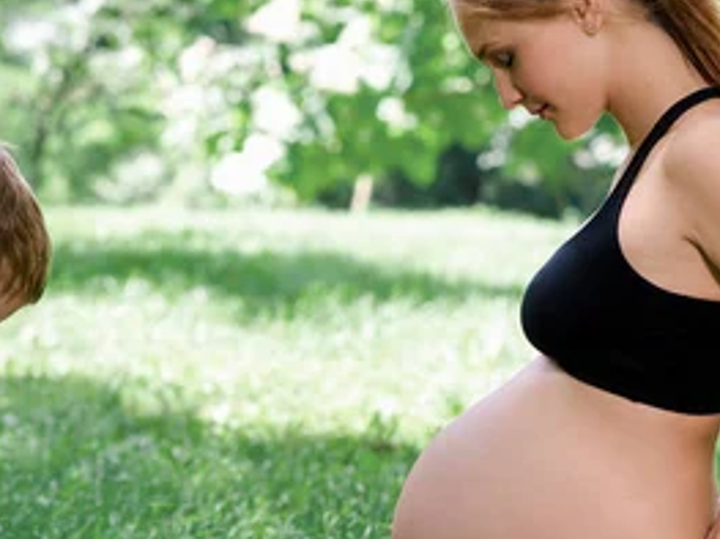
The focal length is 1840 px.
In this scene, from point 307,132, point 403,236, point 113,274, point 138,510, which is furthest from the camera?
point 403,236

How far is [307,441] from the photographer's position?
6530 millimetres

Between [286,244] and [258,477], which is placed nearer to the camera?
[258,477]

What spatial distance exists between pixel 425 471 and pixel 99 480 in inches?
100

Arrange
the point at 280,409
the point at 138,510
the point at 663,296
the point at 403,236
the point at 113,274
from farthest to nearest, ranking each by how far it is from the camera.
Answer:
the point at 403,236 > the point at 113,274 > the point at 280,409 > the point at 138,510 > the point at 663,296

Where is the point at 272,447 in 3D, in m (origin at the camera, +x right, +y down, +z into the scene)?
(-0.30, 0.62, 6.38)

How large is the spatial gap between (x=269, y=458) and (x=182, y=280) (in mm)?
5481

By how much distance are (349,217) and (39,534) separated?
1745 cm

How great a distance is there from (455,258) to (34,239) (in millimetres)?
12544

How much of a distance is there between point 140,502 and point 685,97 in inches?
108

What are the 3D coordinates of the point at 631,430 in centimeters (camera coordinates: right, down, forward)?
(44, 26, 300)

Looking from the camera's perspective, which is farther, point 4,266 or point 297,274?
point 297,274

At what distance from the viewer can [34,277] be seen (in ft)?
9.99

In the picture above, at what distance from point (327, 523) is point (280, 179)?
32.6 ft

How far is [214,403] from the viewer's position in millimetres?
7230

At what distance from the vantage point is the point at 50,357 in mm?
8244

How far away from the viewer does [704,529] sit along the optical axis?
304 centimetres

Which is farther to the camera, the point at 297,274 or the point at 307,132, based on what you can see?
the point at 307,132

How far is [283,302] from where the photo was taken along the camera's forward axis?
10628 mm

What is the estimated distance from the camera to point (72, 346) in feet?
28.2

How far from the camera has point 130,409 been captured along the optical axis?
6.98 m

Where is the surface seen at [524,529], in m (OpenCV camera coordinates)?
(0.27, 0.43, 3.01)

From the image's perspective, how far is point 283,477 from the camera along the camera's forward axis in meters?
5.84
